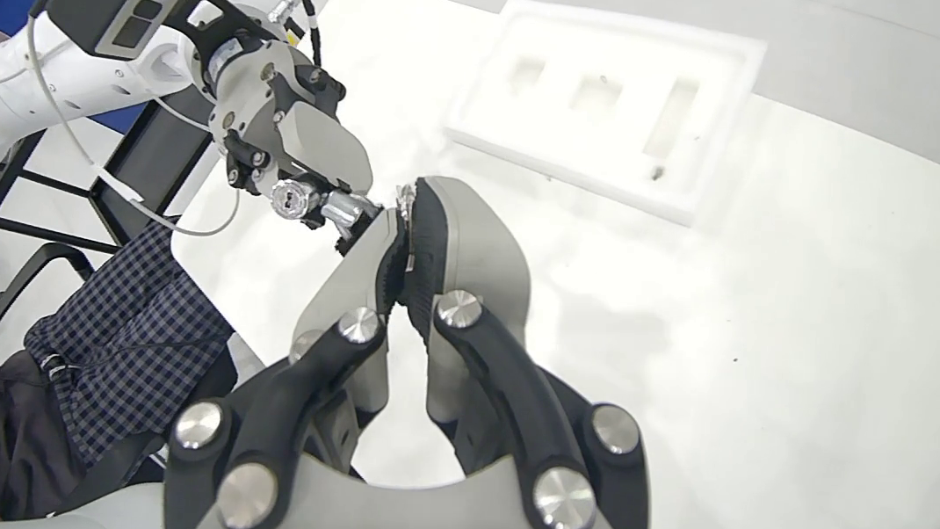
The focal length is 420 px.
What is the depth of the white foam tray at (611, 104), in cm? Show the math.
Physical size: about 29.5 cm
Edge pixels: (491, 49), (728, 135)
Apparent size = sqrt((728 - 491)^2 + (135 - 49)^2) = 252 px
Depth = focal length * physical size / apparent size = 420 * 29.5 / 252 = 49.2 cm
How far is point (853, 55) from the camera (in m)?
0.918
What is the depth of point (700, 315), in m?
0.403
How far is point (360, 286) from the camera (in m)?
0.099
